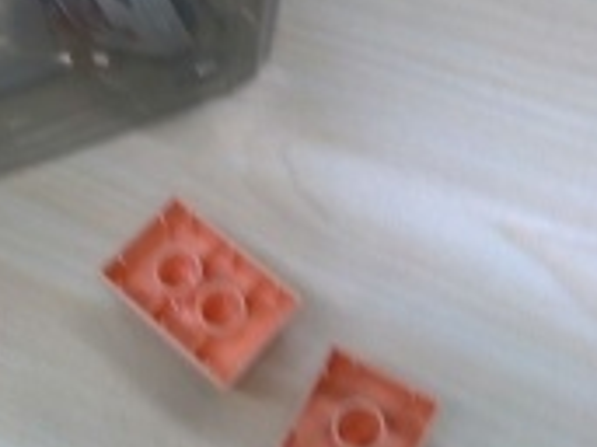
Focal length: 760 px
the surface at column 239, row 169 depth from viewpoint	10 in.
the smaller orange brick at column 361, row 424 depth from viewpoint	8 in.
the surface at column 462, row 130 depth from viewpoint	10 in.
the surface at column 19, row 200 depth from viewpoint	9 in.
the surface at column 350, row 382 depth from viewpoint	8 in.
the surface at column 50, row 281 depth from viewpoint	9 in.
